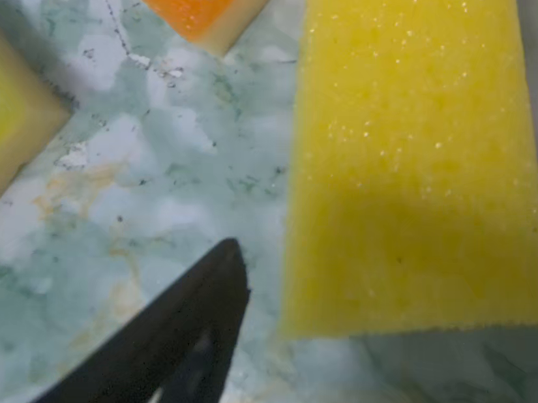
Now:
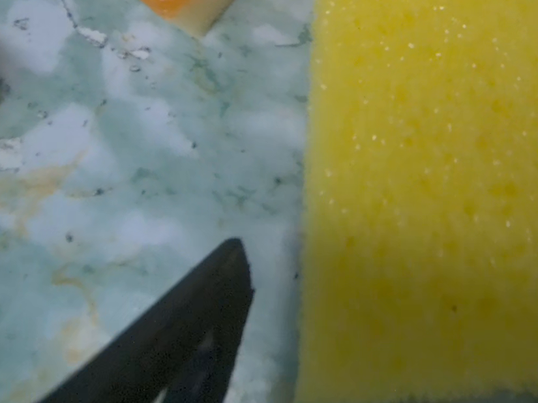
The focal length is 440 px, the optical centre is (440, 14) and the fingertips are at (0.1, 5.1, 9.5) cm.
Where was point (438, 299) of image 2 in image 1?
[388, 253]
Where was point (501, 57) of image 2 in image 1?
[446, 61]
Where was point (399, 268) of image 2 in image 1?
[359, 229]
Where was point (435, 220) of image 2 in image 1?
[389, 191]
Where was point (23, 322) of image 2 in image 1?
[85, 284]
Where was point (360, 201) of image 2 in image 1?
[331, 177]
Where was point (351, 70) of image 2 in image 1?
[328, 75]
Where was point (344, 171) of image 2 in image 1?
[320, 154]
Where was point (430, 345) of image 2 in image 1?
[380, 289]
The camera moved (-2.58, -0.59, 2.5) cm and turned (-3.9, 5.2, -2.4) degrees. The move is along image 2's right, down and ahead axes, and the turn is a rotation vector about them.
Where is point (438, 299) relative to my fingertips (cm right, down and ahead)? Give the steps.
Match in image 1: (388, 253)
Lens distortion: small
Without the rotation = (388, 253) rotated by (3.9, -5.2, 2.4) degrees = (340, 216)
Shift in x = 340 - 438 = -98 px
Pixels from centre = 340 - 440 = -100 px
Depth = (focal length · move right - pixels from centre · move ahead) / shift = (440 · (-2.58) - (-100) · 2.5) / (-98) = (-1135.2 - (-250)) / (-98) = -885.2 / (-98) = 9.0 cm
Right of the camera ≈ 0.0 cm
Down from the camera ≈ 5.5 cm
From the fingertips = (right, down, depth) - fingertips = (0.0, 5.5, 9.0) - (0.1, 5.1, 9.5) = (-0.1, 0.4, -0.5) cm
Would closing now pinch that exact spot? yes
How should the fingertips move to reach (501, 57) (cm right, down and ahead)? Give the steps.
Match in image 1: (446, 61)
Lens distortion: small
Without the rotation = (446, 61) rotated by (3.9, -5.2, 2.4) degrees = (405, 30)
Shift in x = 405 - 501 = -96 px
Pixels from centre = 405 - 440 = -35 px
Depth = (focal length · move right - pixels from centre · move ahead) / shift = (440 · (-2.58) - (-35) · 2.5) / (-96) = (-1135.2 - (-87.5)) / (-96) = -1047.7 / (-96) = 10.9 cm
Right of the camera = (x - centre x) · depth / focal length = (501 - 440) · 10.9 / 440 = 1.5 cm
Down from the camera = (y - centre y) · depth / focal length = (57 - 14) · 10.9 / 440 = 1.1 cm
From the fingertips = (right, down, depth) - fingertips = (1.5, 1.1, 10.9) - (0.1, 5.1, 9.5) = (1.4, -4.0, 1.4) cm
Would closing now pinch that exact spot? no
